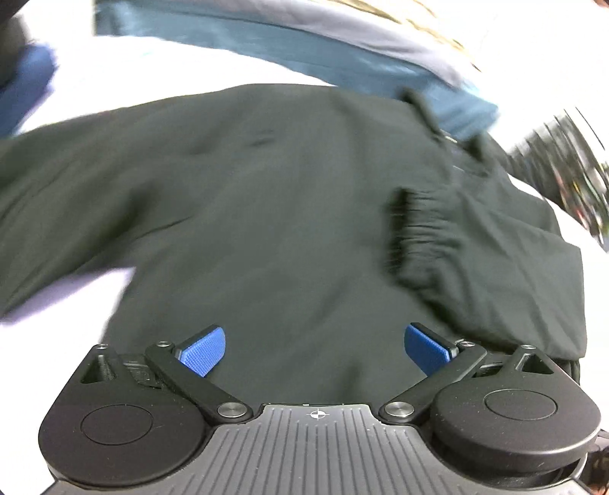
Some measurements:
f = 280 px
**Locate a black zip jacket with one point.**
(x=266, y=198)

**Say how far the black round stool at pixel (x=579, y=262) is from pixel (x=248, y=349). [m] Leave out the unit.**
Not in view

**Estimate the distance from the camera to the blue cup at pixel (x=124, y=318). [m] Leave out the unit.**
Not found

